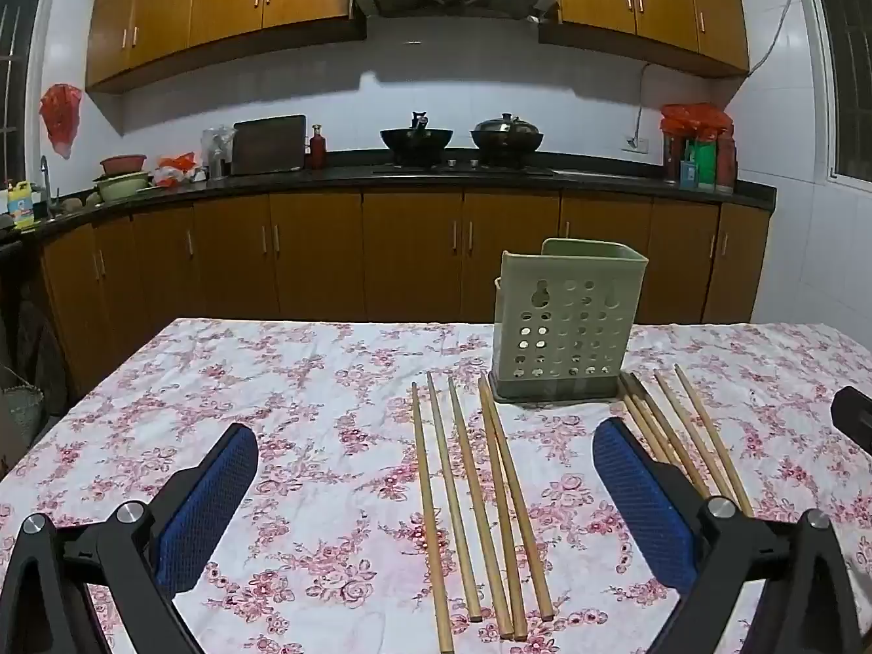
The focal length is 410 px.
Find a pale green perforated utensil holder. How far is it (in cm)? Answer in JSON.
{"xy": [567, 304], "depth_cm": 33.9}
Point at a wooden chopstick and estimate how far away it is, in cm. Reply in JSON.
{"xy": [443, 623], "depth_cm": 17.1}
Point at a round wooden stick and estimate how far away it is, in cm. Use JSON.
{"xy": [498, 594], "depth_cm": 18.8}
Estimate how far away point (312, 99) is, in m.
1.861
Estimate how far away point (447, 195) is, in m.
1.481
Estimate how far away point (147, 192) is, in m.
1.683
